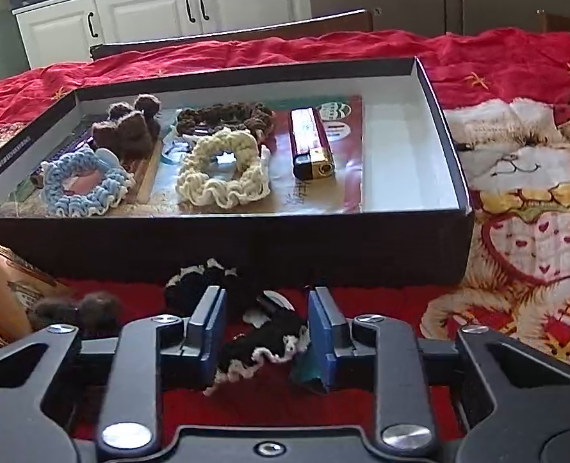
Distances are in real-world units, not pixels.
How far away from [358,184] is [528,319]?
13.2cm

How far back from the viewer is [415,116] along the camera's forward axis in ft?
1.105

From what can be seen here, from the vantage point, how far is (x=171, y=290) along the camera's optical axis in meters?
0.205

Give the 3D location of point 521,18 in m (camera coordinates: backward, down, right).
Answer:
(-1.175, -0.603, 0.702)

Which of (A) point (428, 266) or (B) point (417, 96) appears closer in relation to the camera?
(A) point (428, 266)

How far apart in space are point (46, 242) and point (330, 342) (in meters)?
0.193

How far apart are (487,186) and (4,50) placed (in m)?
2.272

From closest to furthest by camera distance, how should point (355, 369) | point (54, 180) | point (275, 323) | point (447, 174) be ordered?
1. point (355, 369)
2. point (275, 323)
3. point (447, 174)
4. point (54, 180)

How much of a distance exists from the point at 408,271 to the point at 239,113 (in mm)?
207

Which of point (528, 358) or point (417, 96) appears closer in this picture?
point (528, 358)

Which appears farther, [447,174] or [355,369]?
[447,174]

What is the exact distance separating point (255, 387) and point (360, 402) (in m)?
0.042

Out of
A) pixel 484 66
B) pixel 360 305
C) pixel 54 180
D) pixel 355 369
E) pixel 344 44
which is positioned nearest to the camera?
pixel 355 369

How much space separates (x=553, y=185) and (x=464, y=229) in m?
0.113

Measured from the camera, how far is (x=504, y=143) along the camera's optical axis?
0.992 feet

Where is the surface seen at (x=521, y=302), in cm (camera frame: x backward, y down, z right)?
(-19.8, 3.4, 10.7)

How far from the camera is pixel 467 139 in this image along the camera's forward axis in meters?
0.311

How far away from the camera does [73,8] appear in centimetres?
170.8

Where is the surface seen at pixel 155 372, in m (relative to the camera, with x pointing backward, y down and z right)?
(-0.075, 0.024, -0.021)

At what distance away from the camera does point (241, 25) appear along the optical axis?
1.683 m

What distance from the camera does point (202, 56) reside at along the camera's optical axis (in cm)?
53.8

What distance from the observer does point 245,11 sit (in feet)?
5.400

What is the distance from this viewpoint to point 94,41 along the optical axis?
179.9 cm
